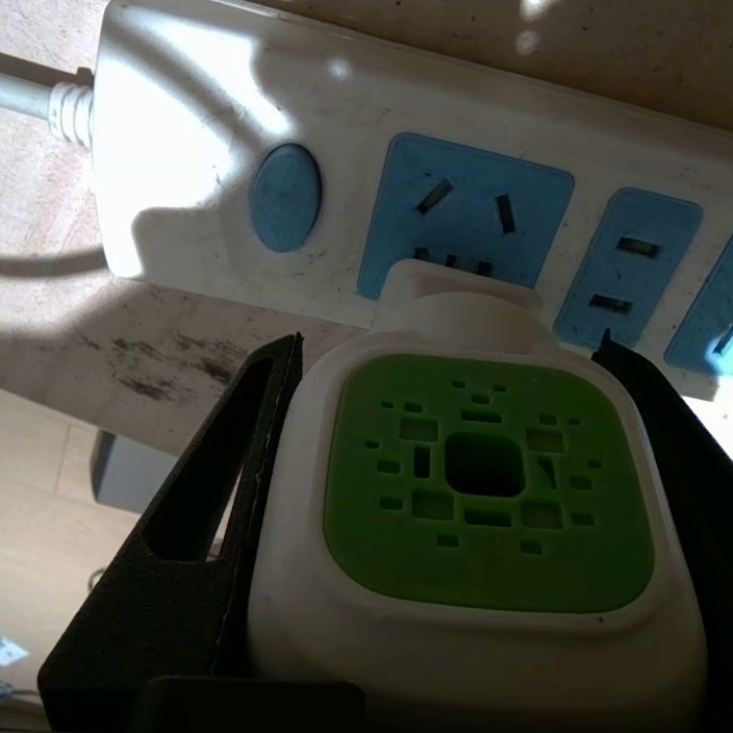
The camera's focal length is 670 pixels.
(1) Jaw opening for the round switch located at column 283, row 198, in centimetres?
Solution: My estimate is 1.4 centimetres.
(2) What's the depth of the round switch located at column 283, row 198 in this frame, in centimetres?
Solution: The round switch located at column 283, row 198 sits about 12.7 centimetres away.
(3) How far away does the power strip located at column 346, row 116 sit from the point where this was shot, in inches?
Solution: Roughly 4.7 inches from the viewpoint.
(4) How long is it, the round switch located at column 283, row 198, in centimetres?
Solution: 2.1 centimetres end to end.
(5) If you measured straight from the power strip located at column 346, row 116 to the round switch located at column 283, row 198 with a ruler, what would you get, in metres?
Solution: Approximately 0.019 metres.
